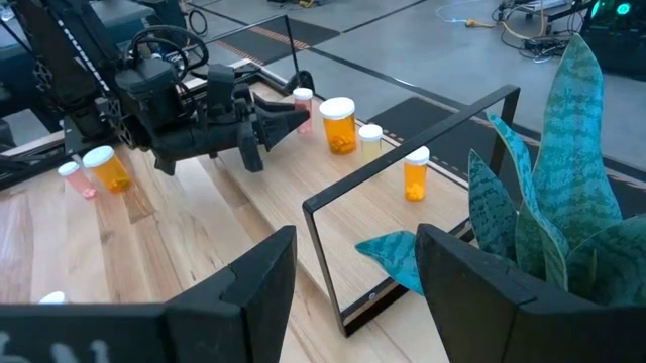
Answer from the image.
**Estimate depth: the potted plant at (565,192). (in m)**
0.197 m

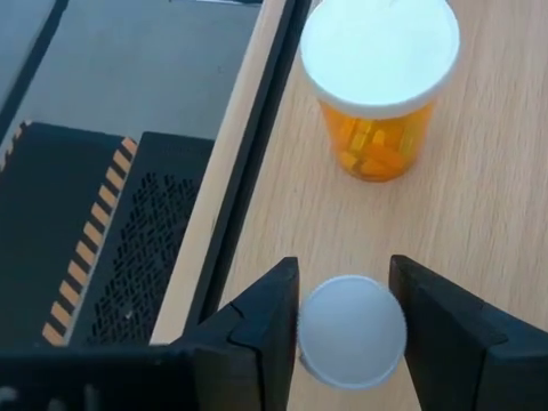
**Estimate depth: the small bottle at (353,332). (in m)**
0.080 m

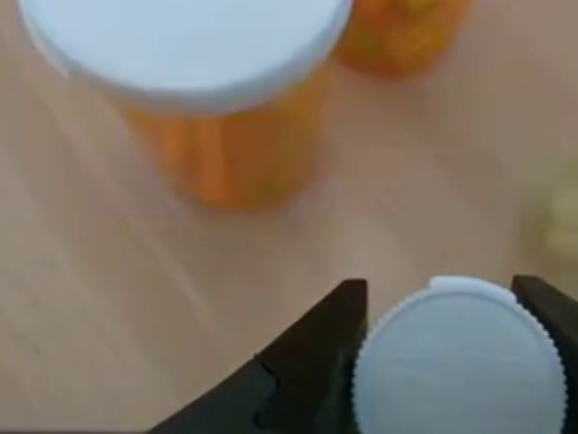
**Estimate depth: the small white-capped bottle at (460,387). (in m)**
0.081 m

